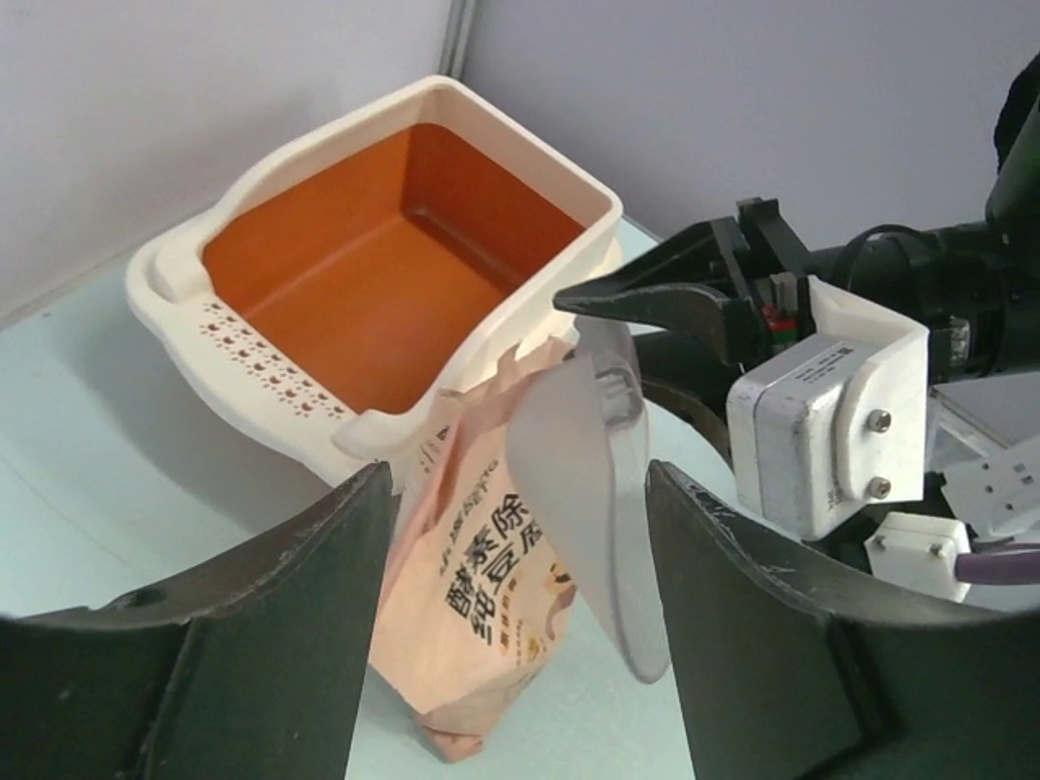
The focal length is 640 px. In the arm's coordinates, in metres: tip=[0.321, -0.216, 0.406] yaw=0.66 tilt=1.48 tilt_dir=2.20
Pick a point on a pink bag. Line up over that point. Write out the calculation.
Pink bag: at (478, 592)
Going straight down, the gripper lands at: (417, 650)
Offset right in the image ≈ 0.037 m
Offset up in the image ≈ 0.042 m
Image right, in the arm's axes = (cos(yaw), sin(yaw)) = (cos(0.66), sin(0.66)) = (0.790, 0.613)
Image up, in the arm's axes = (-sin(yaw), cos(yaw)) = (-0.613, 0.790)
Move = offset right · image right + offset up · image up = 0.037 · (0.790, 0.613) + 0.042 · (-0.613, 0.790) = (0.003, 0.056) m
Target = tip + move = (0.321, -0.216) + (0.003, 0.056) = (0.324, -0.160) m
Length of the move = √(0.003² + 0.056²) = 0.056 m
Lined up before the move (within 0.02 m)? 0.056 ≥ 0.02, so no
